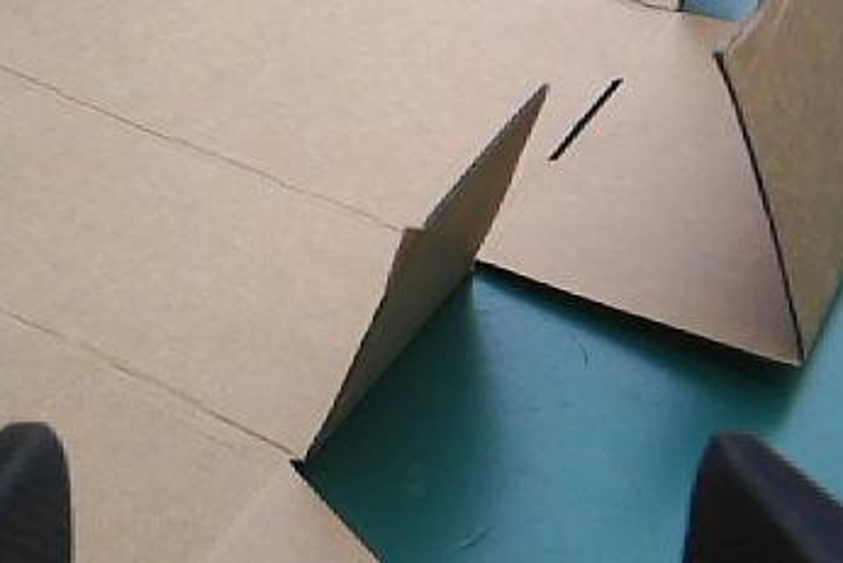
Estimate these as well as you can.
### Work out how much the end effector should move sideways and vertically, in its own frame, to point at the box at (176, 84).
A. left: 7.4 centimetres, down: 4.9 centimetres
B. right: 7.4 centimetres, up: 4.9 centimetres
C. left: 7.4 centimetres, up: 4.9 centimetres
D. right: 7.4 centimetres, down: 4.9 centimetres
A

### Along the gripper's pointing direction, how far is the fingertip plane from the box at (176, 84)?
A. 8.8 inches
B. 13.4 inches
B

